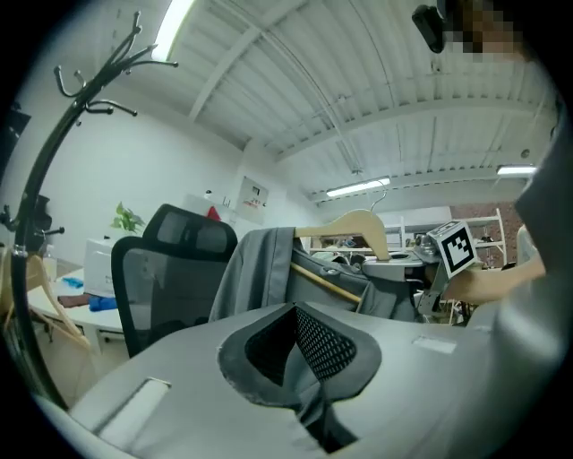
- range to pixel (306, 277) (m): 0.24
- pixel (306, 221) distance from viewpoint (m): 3.08
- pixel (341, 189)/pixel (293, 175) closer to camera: pixel (341, 189)
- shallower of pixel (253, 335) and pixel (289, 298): pixel (253, 335)
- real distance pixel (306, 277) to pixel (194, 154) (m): 1.93
